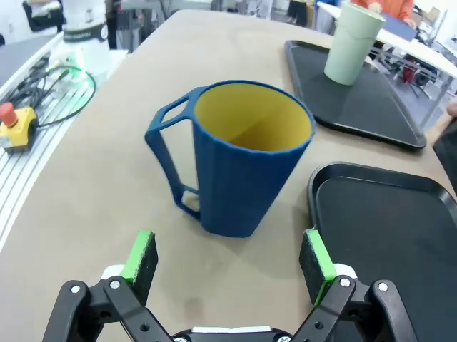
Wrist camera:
What's the blue cup at (253, 128)'s width? Tell me briefly.
Roughly 9.5 cm.
Would you say the black tray at (367, 108) or the blue cup at (253, 128) is farther from the camera? Answer in a sentence.
The black tray lies farther out.
